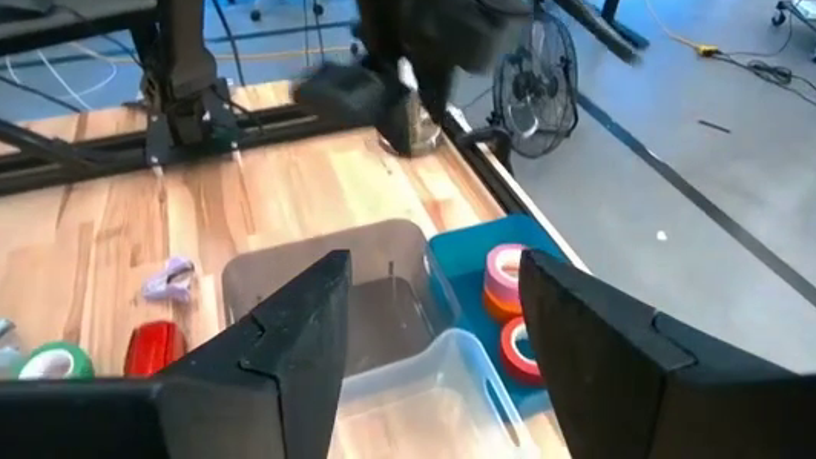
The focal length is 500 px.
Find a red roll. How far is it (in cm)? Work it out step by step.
Pixel: (520, 367)
Edge pixels: (507, 323), (526, 383)
Size in pixels = √((526 − 507)² + (383 − 323)²) = 63 px
Physical size ≈ 5.6 cm
Depth = focal length × physical size / size in pixels = 500 × 5.6 / 63 = 44.4 cm
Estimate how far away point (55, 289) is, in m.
0.538
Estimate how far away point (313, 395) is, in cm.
7.5
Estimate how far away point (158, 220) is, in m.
0.621
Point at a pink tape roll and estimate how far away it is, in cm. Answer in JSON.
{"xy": [503, 257], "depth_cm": 52.1}
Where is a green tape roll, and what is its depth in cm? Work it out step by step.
Pixel: (57, 359)
Edge pixels: (26, 359), (89, 359)
Size in pixels = 89 − 26 = 63 px
Physical size ≈ 5.6 cm
Depth = focal length × physical size / size in pixels = 500 × 5.6 / 63 = 44.4 cm
